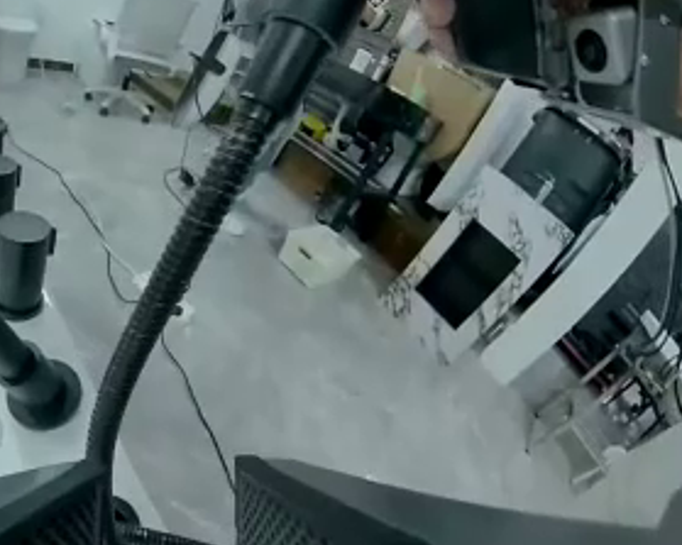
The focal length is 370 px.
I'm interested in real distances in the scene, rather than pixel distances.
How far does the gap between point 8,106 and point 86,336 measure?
1902 millimetres

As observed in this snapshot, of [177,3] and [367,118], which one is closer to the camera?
[177,3]

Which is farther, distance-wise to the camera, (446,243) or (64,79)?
(64,79)

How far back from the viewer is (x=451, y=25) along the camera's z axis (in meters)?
0.162

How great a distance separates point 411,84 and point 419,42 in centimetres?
67.9

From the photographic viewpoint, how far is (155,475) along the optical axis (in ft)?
2.432

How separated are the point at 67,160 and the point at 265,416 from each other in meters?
1.569

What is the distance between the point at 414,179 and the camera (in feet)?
9.422

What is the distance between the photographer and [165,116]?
262.4 cm

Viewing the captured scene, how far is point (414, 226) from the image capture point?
2.469m

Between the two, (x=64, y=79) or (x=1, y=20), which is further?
(x=64, y=79)

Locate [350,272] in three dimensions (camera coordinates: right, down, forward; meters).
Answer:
(0.056, 0.000, 2.163)

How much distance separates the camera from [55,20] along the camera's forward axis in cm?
210.1

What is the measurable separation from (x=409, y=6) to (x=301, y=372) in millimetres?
2593

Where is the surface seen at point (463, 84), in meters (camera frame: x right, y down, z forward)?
(0.760, -1.052, 2.151)

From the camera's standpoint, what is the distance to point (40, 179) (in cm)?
122.5

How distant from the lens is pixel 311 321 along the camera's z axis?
62.92 inches
